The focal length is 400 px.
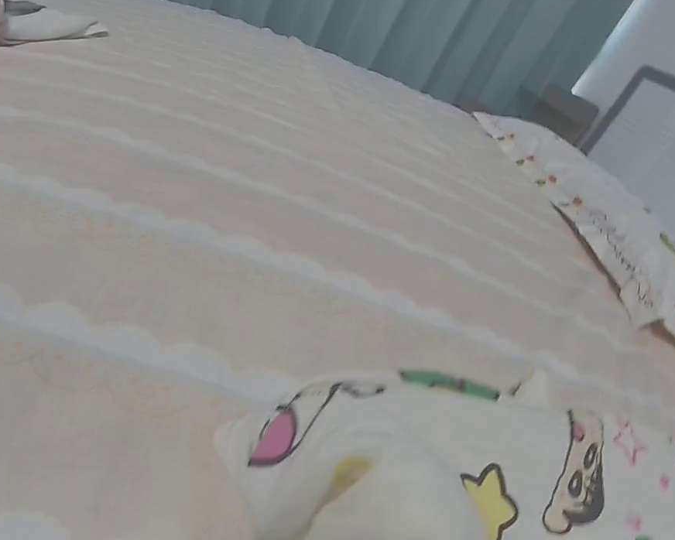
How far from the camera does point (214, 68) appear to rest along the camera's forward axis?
483mm

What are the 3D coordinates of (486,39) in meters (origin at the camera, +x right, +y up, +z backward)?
(0.534, 0.855, -1.373)

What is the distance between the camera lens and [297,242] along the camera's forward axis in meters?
0.228

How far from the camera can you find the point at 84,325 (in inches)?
5.14

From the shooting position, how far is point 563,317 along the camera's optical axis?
32.1 cm

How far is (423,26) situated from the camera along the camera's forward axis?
1.329m

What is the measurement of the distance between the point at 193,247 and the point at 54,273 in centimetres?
6.6

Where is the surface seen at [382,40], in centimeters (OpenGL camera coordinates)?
(15.8, 80.4, -135.5)

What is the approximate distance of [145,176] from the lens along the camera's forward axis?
22.3cm

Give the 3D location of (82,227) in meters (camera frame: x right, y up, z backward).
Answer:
(-0.117, 0.024, -0.169)

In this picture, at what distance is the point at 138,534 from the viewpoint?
0.083 meters

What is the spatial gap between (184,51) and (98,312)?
19.79 inches

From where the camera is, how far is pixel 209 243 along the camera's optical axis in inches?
7.74

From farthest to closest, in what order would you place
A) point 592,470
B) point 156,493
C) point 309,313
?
point 309,313, point 592,470, point 156,493

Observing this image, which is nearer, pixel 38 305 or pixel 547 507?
pixel 547 507

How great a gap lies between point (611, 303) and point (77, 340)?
515 mm

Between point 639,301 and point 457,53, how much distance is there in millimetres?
1270

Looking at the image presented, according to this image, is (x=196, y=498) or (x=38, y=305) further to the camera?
(x=38, y=305)

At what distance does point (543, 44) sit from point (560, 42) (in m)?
0.072

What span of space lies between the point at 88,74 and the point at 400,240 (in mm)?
325

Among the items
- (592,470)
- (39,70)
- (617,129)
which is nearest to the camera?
(592,470)

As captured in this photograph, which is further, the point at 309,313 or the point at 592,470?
the point at 309,313

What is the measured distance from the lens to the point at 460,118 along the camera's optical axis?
0.997 metres
